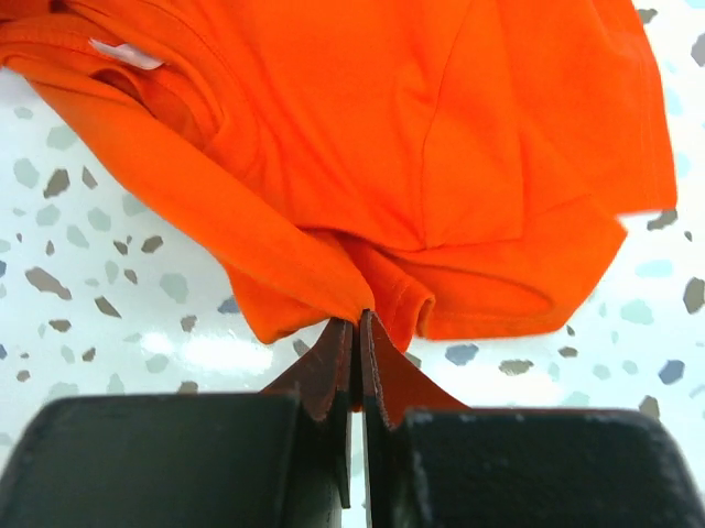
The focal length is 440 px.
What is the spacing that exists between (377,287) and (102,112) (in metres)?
0.161

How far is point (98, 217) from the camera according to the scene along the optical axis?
10.02 inches

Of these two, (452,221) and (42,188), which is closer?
(452,221)

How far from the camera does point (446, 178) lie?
22.3cm

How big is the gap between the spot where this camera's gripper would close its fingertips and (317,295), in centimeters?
4.0

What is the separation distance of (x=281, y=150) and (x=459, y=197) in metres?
0.098

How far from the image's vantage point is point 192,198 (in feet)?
0.642

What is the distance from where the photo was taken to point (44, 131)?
253 millimetres

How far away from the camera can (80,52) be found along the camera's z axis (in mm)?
231

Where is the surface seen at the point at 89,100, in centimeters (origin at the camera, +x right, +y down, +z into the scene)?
(-13.6, -8.5, 21.4)

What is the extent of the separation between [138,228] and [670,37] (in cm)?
32.1

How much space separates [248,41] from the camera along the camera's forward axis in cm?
23.0

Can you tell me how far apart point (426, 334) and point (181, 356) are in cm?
14.5

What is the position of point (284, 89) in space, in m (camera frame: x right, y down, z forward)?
(-0.041, -0.096, 0.228)

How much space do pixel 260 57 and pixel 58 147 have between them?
0.440 feet

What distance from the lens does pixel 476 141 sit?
0.224 meters

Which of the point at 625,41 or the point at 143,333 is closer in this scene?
the point at 625,41

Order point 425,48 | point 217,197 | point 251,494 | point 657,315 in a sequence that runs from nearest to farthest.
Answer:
point 251,494 < point 217,197 < point 425,48 < point 657,315

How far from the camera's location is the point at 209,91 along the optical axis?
228 mm

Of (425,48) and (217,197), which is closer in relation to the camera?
(217,197)

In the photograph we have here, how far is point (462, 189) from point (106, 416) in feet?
0.689

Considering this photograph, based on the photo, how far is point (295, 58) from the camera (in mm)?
227

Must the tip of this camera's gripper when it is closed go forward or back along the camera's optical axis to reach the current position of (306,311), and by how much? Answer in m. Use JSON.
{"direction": "forward", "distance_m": 0.044}

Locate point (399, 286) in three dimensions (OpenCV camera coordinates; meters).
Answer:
(0.019, 0.008, 0.223)

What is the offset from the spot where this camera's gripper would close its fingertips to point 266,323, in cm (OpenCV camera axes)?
(-4.3, 0.7, 5.5)

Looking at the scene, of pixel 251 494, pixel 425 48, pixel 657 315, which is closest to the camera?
pixel 251 494

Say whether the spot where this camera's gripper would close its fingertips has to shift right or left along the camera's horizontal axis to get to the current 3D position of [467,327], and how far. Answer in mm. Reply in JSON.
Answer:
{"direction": "right", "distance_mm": 60}
